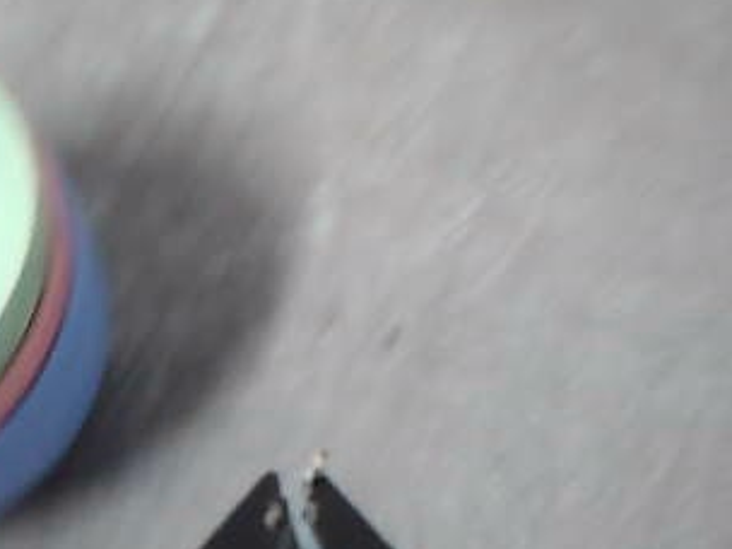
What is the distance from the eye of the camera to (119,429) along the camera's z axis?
0.373 metres

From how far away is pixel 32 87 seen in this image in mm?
460

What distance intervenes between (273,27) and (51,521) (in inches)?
8.45

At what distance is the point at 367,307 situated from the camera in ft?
1.227

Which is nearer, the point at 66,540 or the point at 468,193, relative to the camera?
the point at 66,540

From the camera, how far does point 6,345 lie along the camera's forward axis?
0.285 meters

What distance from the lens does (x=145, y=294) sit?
0.397 meters

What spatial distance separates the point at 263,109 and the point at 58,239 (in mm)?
136

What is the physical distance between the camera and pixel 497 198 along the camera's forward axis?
1.255 ft

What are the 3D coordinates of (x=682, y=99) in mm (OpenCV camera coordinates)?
(109, -60, 384)

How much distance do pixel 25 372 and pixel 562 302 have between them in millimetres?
171

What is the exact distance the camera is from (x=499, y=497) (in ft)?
1.091

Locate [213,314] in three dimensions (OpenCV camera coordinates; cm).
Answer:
(-5.5, 1.4, 38.7)

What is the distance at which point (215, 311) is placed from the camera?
1.269ft

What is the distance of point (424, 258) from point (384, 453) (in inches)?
2.82

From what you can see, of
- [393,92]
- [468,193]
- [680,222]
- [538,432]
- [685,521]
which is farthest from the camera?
[393,92]

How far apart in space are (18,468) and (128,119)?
0.571 ft

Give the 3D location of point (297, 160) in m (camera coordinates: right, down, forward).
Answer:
(-0.026, -0.043, 0.411)

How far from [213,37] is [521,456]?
0.729 feet

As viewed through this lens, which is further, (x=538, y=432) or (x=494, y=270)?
(x=494, y=270)

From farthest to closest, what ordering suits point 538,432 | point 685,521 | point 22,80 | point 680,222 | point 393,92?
point 22,80 → point 393,92 → point 680,222 → point 538,432 → point 685,521

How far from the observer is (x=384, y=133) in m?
0.407

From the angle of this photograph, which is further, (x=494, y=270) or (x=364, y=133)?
(x=364, y=133)
